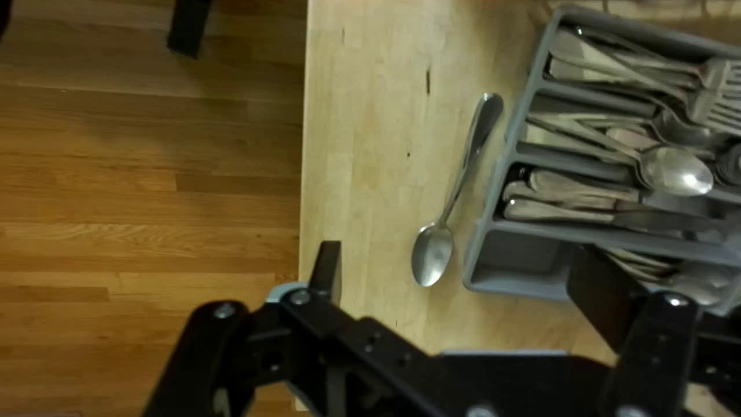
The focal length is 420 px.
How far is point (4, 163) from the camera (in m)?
1.180
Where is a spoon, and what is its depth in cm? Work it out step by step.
Position in the image: (455, 194)
Edges: (420, 285), (487, 93)
Size in pixels = √((487 − 420)² + (285 − 93)²) = 203 px
True size ≈ 19.4 cm
Depth = focal length × true size ÷ size in pixels = 420 × 19.4 ÷ 203 = 40.1 cm
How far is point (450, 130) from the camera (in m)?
0.387
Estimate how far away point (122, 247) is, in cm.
133.0
